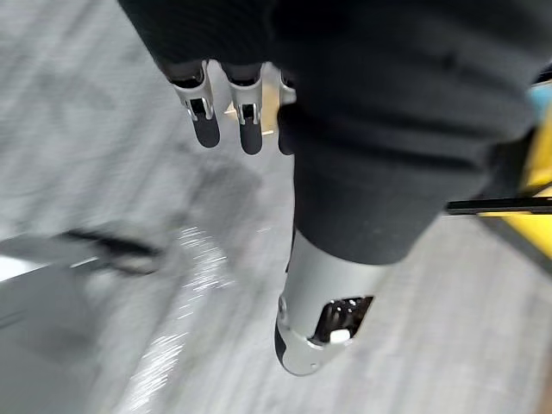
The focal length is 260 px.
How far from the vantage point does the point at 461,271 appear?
2.705ft

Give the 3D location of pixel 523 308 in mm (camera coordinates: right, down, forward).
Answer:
(860, 337, 934)

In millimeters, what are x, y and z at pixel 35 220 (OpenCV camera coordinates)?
(-515, 12, 540)

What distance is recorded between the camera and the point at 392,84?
0.048m

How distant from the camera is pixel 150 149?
0.619 meters

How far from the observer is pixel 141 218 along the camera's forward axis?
60.2 centimetres

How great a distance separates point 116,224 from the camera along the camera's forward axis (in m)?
0.581

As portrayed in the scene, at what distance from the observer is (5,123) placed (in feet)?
1.763

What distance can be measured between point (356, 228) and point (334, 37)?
0.043 meters

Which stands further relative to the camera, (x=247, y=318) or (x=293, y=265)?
(x=247, y=318)

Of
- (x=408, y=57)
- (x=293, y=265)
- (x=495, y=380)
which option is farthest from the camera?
(x=495, y=380)

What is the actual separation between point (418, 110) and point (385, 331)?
778 mm

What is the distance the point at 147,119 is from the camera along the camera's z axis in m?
0.622

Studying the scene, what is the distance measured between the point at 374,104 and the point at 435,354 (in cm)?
94.3

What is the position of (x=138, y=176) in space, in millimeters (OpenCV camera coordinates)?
(-339, -89, 609)

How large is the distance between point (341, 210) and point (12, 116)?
30.81 inches

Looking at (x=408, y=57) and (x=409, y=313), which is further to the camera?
(x=409, y=313)

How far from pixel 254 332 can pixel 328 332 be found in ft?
2.052

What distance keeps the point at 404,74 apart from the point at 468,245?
98.9cm

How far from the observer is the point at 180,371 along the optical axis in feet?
1.991

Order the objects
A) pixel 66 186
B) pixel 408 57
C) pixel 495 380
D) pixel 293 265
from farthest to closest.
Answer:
pixel 495 380 > pixel 66 186 > pixel 293 265 > pixel 408 57

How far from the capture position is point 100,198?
586 millimetres
